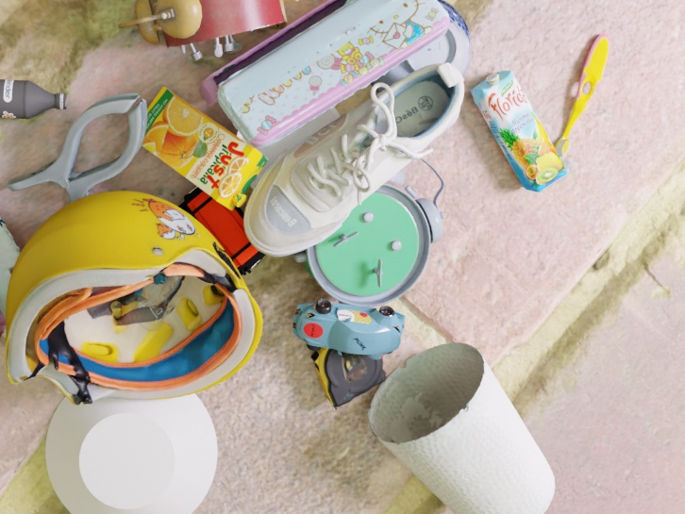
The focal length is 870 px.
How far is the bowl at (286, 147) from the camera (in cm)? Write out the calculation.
Edge pixels: (248, 184), (338, 112)
Real span across the view: about 11.3 cm
Span in pixels = sqrt((338 - 248)^2 + (184 - 112)^2) = 115 px
Depth = focal length * real span / span in pixels = 870 * 11.3 / 115 = 85.5 cm
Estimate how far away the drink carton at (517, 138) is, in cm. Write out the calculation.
Edge pixels: (487, 76), (549, 185)
Real span across the view: about 12.7 cm
Span in pixels = sqrt((549 - 487)^2 + (185 - 76)^2) = 125 px
Depth = focal length * real span / span in pixels = 870 * 12.7 / 125 = 88.4 cm
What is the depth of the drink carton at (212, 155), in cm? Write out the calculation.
Edge pixels: (147, 109), (252, 181)
Real span across the view: about 11.9 cm
Span in pixels = sqrt((252 - 147)^2 + (181 - 109)^2) = 127 px
Depth = focal length * real span / span in pixels = 870 * 11.9 / 127 = 81.5 cm
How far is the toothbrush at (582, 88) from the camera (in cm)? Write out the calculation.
Edge pixels: (604, 35), (561, 156)
Real span across the view: about 13.3 cm
Span in pixels = sqrt((604 - 561)^2 + (156 - 35)^2) = 128 px
Depth = focal length * real span / span in pixels = 870 * 13.3 / 128 = 90.4 cm
